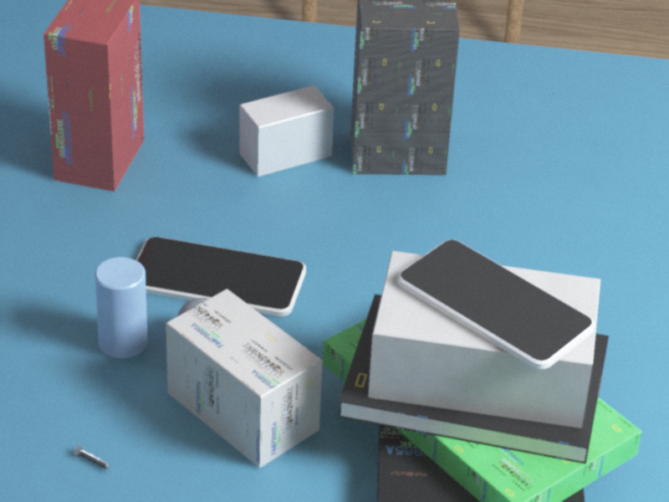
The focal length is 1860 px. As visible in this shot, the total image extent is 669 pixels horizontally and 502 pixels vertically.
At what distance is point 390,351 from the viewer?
56.55 inches

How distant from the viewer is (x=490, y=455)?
57.14 inches

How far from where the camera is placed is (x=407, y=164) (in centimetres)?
181.4

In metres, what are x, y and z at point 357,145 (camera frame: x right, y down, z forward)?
(0.022, -0.101, 1.798)

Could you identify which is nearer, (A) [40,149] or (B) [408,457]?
(B) [408,457]

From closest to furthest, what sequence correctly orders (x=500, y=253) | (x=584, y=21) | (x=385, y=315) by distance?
(x=385, y=315) → (x=500, y=253) → (x=584, y=21)

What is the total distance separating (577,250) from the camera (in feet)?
5.71

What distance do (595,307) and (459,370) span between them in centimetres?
12.1

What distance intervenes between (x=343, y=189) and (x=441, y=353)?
0.40 meters

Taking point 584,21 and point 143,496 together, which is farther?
point 584,21

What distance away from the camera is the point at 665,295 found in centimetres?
169.5

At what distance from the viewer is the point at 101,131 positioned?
174.2 centimetres

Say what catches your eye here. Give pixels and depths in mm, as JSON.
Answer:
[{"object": "phone", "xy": [496, 304], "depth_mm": 1447}, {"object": "bolt", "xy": [90, 457], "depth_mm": 1503}]

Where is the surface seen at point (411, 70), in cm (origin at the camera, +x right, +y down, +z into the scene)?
(7.2, -16.9, 174.5)

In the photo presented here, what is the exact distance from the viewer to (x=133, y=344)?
159.5 centimetres

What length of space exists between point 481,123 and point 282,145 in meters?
0.22

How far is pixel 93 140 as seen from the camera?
5.745ft

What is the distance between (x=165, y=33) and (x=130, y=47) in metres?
0.26
